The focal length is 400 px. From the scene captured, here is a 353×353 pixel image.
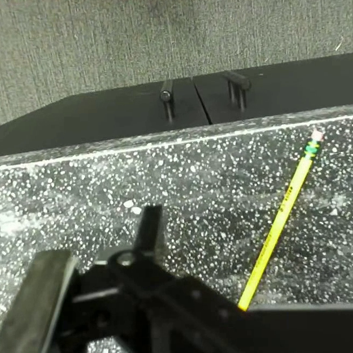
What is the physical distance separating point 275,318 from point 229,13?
3.563ft

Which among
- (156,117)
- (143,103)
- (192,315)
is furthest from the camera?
(143,103)

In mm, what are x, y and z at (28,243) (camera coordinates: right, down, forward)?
(-107, 49, 296)

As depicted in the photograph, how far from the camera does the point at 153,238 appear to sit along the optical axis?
0.431 feet

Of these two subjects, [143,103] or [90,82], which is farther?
[90,82]

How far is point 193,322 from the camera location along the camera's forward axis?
8.5cm

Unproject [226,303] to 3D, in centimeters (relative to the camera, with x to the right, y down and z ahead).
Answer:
(1.2, 2.9, 9.0)

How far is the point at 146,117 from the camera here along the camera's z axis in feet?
1.592

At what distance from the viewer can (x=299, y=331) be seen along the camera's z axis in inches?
3.40

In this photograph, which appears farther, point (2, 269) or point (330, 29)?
point (330, 29)

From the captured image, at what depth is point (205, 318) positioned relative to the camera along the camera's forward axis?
8.5cm

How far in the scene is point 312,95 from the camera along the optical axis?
0.414 m

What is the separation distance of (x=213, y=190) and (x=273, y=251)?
0.213ft

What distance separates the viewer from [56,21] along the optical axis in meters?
1.079

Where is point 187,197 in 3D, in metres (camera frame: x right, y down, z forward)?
(0.008, 0.014, 0.276)

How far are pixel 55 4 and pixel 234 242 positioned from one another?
3.260ft

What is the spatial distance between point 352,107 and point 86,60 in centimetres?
95.0

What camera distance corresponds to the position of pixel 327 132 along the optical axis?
258 mm

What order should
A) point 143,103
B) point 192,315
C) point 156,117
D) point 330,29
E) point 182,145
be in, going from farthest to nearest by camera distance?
1. point 330,29
2. point 143,103
3. point 156,117
4. point 182,145
5. point 192,315

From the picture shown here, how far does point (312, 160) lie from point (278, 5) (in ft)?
3.034

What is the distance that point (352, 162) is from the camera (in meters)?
0.263

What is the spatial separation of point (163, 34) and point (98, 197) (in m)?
0.894

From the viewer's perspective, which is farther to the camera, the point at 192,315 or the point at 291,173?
the point at 291,173
